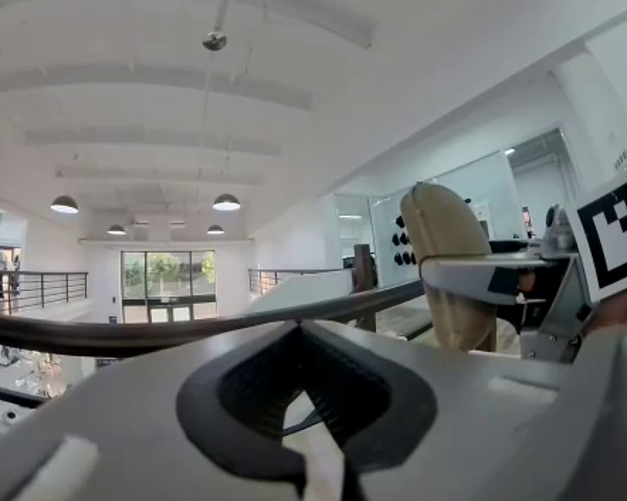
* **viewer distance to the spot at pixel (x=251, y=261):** 714.8cm
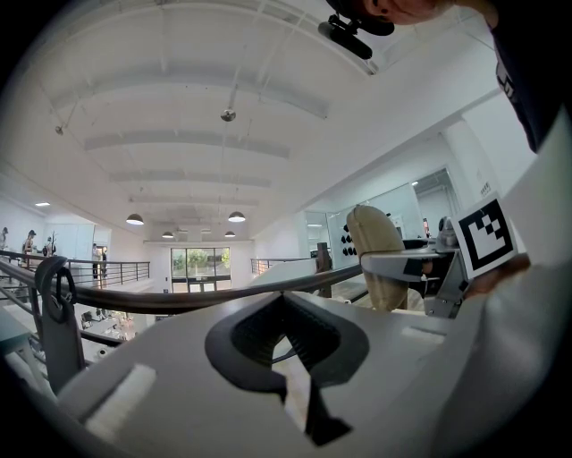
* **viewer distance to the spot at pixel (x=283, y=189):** 391.7cm
